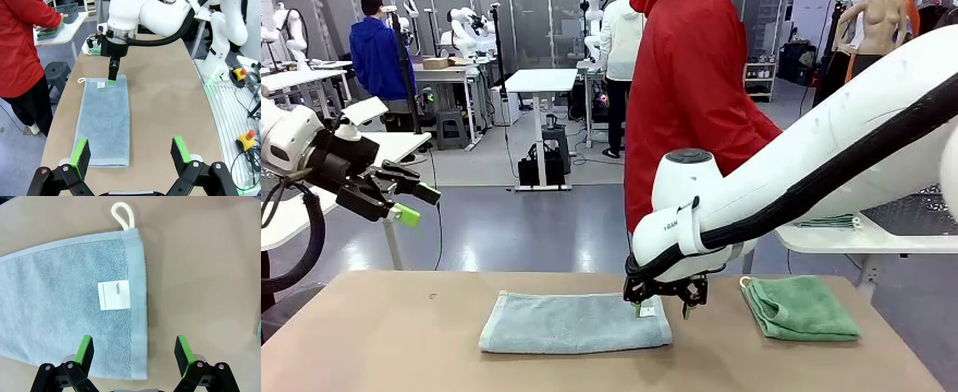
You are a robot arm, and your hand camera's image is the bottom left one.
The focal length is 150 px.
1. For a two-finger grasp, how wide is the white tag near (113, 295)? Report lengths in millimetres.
Around 35 millimetres across.
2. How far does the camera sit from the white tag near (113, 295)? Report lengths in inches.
Estimated at 6.6 inches.
